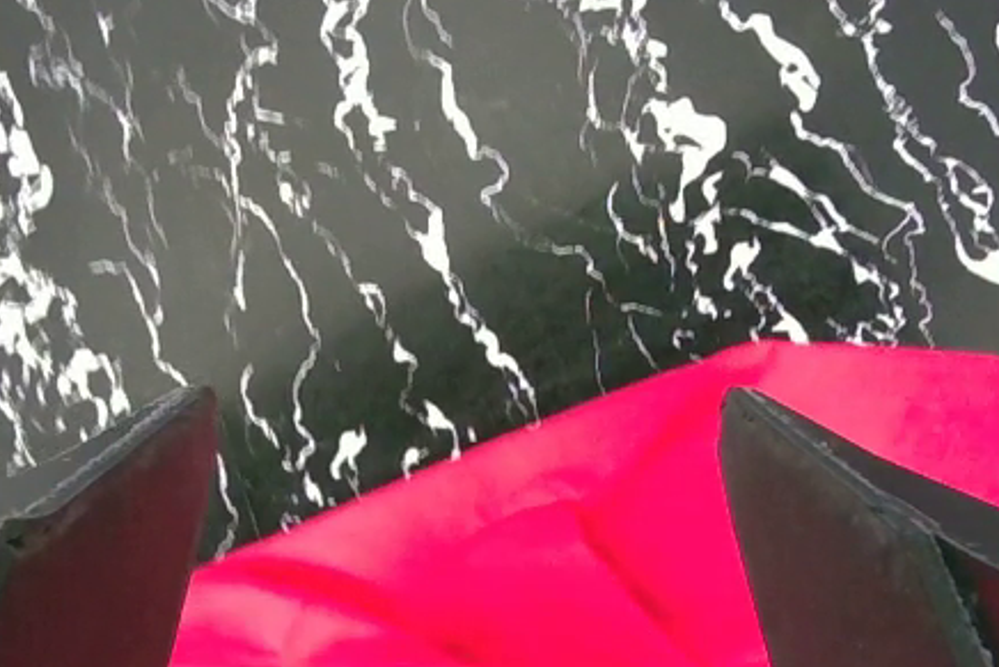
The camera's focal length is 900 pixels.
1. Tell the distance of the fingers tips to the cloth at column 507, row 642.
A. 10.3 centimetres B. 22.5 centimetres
B.
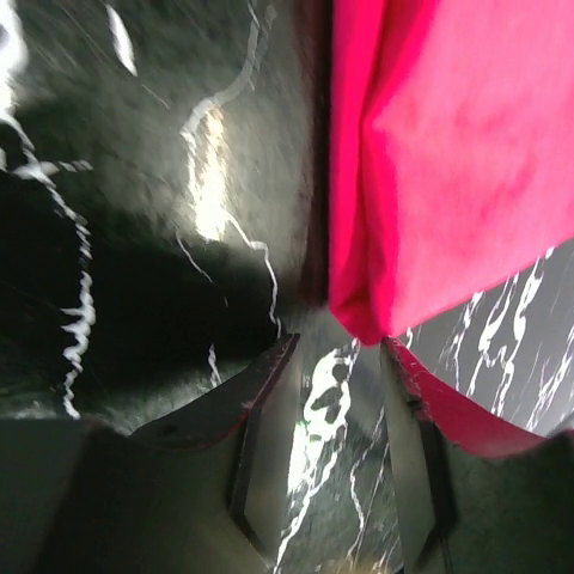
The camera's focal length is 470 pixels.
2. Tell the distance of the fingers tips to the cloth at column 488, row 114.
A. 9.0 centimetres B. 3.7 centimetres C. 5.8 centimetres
A.
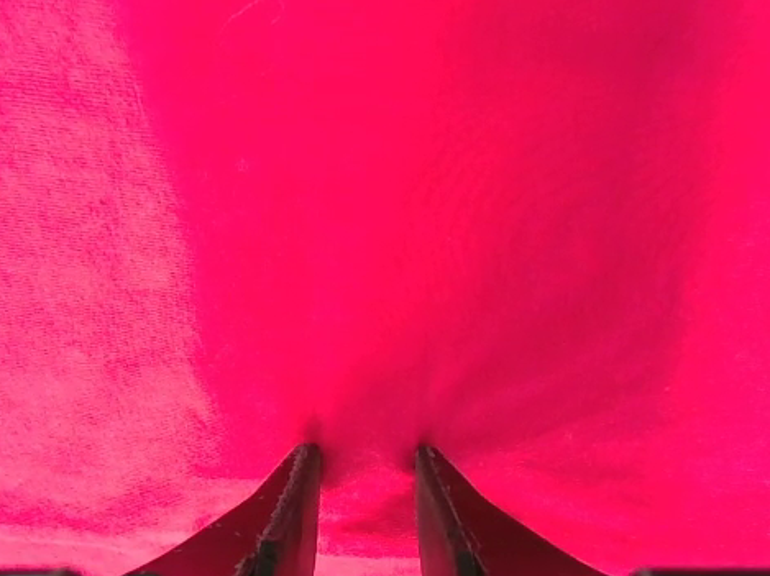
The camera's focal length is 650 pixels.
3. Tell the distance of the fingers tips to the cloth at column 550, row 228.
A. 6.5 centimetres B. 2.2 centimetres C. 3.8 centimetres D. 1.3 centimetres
A.
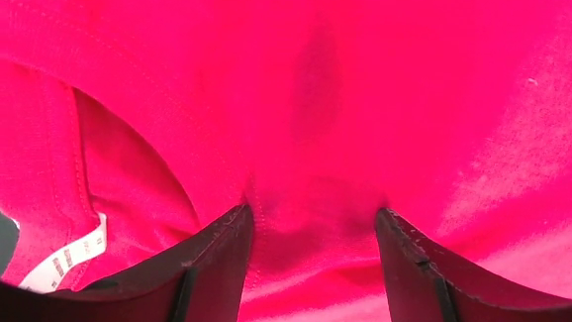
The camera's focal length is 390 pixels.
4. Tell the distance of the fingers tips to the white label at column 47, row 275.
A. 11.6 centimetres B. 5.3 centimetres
A.
